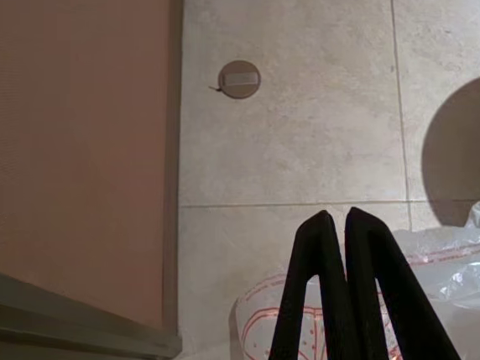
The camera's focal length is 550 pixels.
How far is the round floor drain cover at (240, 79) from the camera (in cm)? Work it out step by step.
Physical span ≈ 5.6 cm
Endpoints: (218, 79), (259, 79)
Span in the image = 259 - 218 = 41 px
Depth = focal length × physical span / span in the image = 550 × 5.6 / 41 = 75.1 cm
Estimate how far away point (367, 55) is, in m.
0.758
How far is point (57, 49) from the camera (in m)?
0.353
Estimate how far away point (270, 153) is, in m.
0.717
